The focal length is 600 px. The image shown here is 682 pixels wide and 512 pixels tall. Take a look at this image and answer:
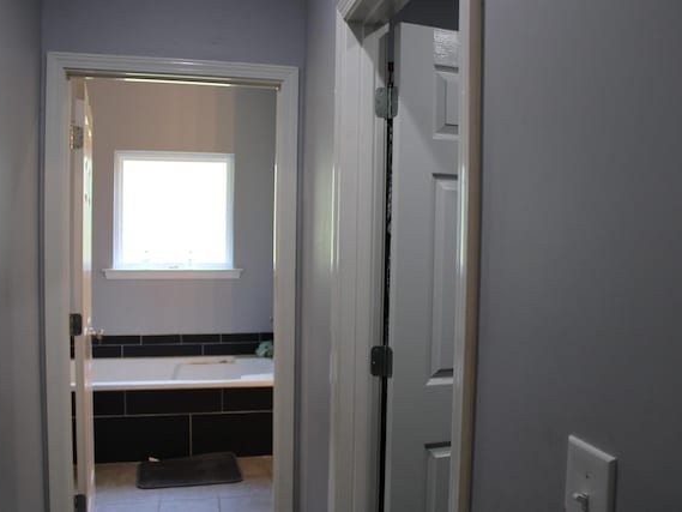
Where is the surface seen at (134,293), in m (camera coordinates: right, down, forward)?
(-1.61, 0.29, 4.74)

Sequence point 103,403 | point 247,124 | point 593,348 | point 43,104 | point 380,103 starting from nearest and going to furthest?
point 593,348 < point 380,103 < point 43,104 < point 103,403 < point 247,124

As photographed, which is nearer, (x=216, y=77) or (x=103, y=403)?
(x=216, y=77)

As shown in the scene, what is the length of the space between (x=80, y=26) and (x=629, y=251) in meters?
2.35

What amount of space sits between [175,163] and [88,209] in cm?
224

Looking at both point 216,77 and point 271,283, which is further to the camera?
point 271,283

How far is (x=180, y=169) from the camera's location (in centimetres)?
487

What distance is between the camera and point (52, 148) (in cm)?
233

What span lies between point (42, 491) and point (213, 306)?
256cm

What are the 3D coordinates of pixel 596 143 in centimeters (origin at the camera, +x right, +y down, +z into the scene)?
(27, -12, 63)

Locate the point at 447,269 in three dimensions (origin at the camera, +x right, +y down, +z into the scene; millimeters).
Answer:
(311, 39, 1761)

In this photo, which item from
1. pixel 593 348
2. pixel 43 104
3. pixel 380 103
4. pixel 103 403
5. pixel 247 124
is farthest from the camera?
pixel 247 124

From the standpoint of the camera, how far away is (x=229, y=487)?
356 centimetres

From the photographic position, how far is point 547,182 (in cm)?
72

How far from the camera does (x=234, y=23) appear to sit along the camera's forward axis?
2457 mm

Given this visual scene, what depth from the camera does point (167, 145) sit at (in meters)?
4.78

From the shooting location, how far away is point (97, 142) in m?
4.67

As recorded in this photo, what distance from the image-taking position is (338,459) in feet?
5.84

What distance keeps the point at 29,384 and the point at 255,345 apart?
2769 mm

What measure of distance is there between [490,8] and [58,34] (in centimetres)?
203

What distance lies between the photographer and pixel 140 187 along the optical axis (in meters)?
4.83

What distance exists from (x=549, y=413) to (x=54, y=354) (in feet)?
7.02

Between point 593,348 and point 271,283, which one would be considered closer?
point 593,348
